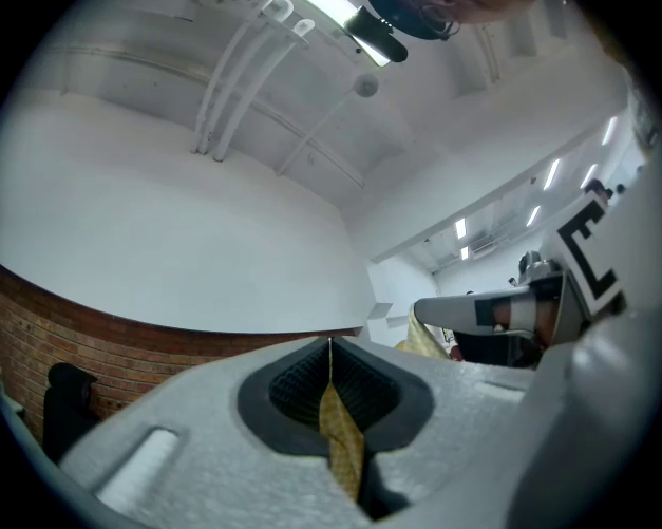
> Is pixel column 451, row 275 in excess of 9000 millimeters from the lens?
no
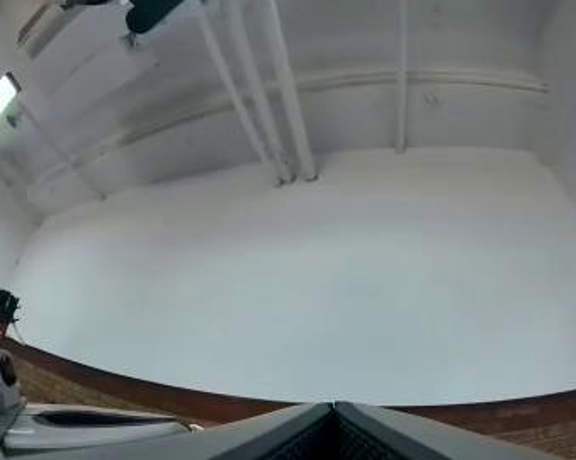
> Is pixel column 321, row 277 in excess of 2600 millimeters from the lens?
no
